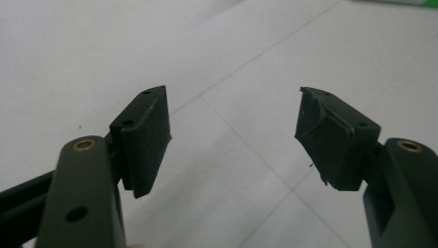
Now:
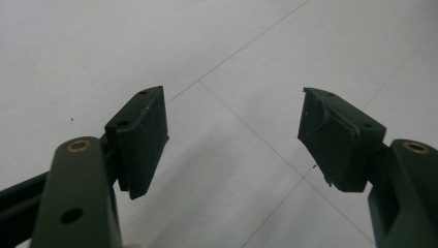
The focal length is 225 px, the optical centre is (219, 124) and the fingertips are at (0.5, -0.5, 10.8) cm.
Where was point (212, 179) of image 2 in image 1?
[208, 188]
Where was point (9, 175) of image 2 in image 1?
[18, 176]
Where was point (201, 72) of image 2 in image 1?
[202, 88]
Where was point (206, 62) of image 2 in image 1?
[207, 79]
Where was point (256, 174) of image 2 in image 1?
[249, 185]
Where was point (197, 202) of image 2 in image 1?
[193, 209]
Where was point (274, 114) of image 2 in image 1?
[268, 130]
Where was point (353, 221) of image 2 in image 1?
[337, 232]
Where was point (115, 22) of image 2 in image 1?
[124, 37]
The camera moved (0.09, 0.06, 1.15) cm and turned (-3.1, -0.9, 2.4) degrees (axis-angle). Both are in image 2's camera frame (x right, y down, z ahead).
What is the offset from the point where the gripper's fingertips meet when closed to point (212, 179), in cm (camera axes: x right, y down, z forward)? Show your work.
Same point in image 1: (208, 188)
Lens distortion: small
Without the rotation = (208, 188) rotated by (3.1, 0.9, -2.4) degrees = (214, 175)
Parallax in y = 175 - 179 = -4 px, too small to triangulate
Depth: about 12.8 cm
Right of the camera = (x - centre x) * depth / focal length = (212 - 219) * 12.8 / 225 = -0.4 cm
Down from the camera = (y - centre y) * depth / focal length = (179 - 124) * 12.8 / 225 = 3.1 cm
Offset = (right, down, depth) - fingertips = (-0.4, 3.1, 12.8) - (0.5, -0.5, 10.8) = (-0.9, 3.6, 2.0) cm
Between the fingers? no
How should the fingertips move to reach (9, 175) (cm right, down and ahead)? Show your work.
Same point in image 1: (18, 176)
Lens distortion: small
Without the rotation = (18, 176) rotated by (3.1, 0.9, -2.4) degrees = (29, 171)
Parallax in x = 29 - 9 = 20 px
Pixels from centre = 29 - 219 = -190 px
Depth = (focal length * move right - pixels from centre * move ahead) / parallax = (225 * 0.09 - (-190) * 1.15) / 20 = (20.25 - (-218.5)) / 20 = 238.75 / 20 = 11.9 cm
Right of the camera = (x - centre x) * depth / focal length = (9 - 219) * 11.9 / 225 = -11.1 cm
Down from the camera = (y - centre y) * depth / focal length = (175 - 124) * 11.9 / 225 = 2.7 cm
Offset = (right, down, depth) - fingertips = (-11.1, 2.7, 11.9) - (0.5, -0.5, 10.8) = (-11.6, 3.2, 1.1) cm
Between the fingers? no
